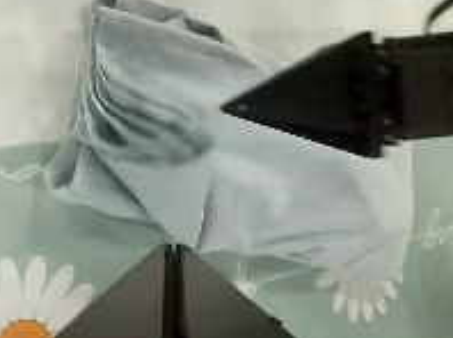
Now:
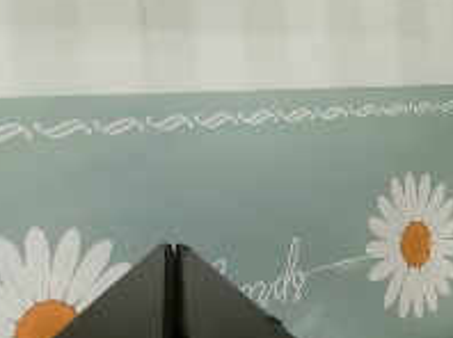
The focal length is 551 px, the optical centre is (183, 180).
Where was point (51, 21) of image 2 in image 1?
[10, 85]
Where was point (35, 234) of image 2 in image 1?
[6, 263]
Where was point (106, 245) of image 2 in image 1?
[69, 269]
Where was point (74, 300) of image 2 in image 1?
[44, 318]
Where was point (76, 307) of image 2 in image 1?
[46, 324]
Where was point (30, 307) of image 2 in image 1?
[6, 326]
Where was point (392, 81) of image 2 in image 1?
hidden
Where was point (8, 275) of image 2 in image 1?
out of view
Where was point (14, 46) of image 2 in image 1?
out of view
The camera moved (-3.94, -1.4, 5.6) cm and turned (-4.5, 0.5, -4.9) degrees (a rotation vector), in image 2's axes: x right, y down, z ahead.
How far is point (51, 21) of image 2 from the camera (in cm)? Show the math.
Same point in image 1: (10, 85)
Lens distortion: small
With the camera's turn undone = (10, 85) rotated by (4.5, -0.5, 4.9) degrees = (12, 24)
Disparity in x = 12 − 51 = -39 px
Pixels from centre = 12 − 183 = -171 px
Depth = (focal length × move right − pixels from centre × move ahead) ÷ disparity = (551 × (-3.94) − (-171) × 5.6) ÷ (-39) = (-2170.94 − (-957.6)) ÷ (-39) = -1213.34 ÷ (-39) = 31.1 cm
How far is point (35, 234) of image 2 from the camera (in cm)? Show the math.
Same point in image 1: (6, 263)
Lens distortion: small
With the camera's turn undone = (6, 263) rotated by (4.5, -0.5, 4.9) degrees = (-3, 204)
Disparity in x = -3 − 35 = -38 px
Pixels from centre = -3 − 183 = -186 px
Depth = (focal length × move right − pixels from centre × move ahead) ÷ disparity = (551 × (-3.94) − (-186) × 5.6) ÷ (-38) = (-2170.94 − (-1041.6)) ÷ (-38) = -1129.34 ÷ (-38) = 29.7 cm
